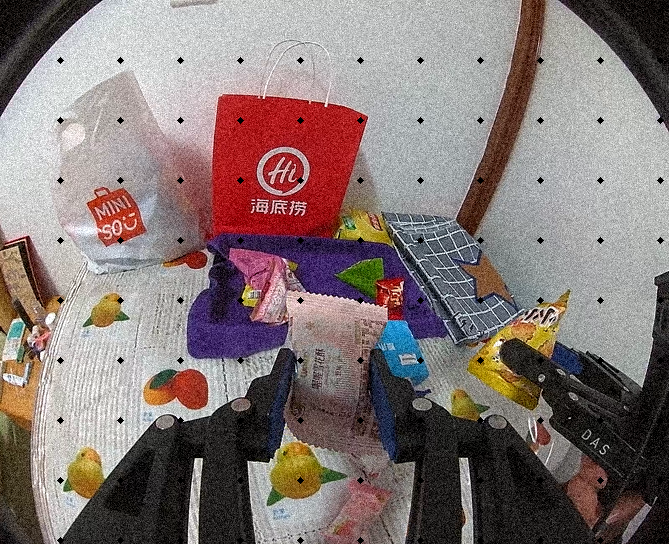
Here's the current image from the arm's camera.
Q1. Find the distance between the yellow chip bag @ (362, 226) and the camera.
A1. 524 mm

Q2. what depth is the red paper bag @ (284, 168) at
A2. 367 mm

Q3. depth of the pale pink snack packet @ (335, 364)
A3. 109 mm

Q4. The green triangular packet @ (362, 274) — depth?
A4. 413 mm

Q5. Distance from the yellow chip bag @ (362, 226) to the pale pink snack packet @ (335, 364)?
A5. 453 mm

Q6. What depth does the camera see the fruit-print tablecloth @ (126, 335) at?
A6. 263 mm

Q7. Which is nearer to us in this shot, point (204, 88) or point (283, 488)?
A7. Point (283, 488)

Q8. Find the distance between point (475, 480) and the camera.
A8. 52 mm

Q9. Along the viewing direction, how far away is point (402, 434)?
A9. 67 mm

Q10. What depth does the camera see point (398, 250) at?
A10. 530 mm

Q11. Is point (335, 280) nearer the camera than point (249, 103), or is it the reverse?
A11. Point (249, 103)

